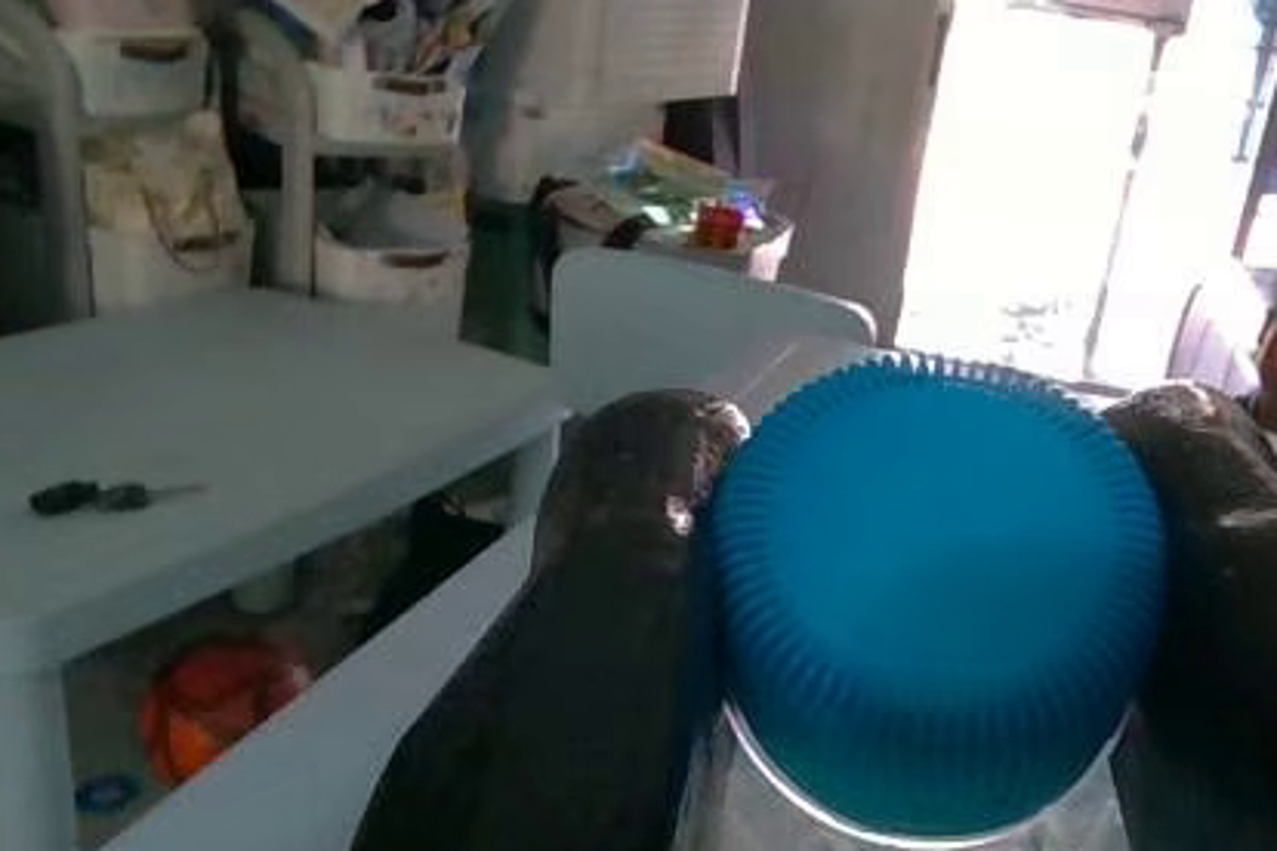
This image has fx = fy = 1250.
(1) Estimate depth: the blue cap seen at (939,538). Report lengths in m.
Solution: About 0.077 m from the camera.
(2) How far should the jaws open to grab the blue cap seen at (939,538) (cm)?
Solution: Probably around 2.7 cm.
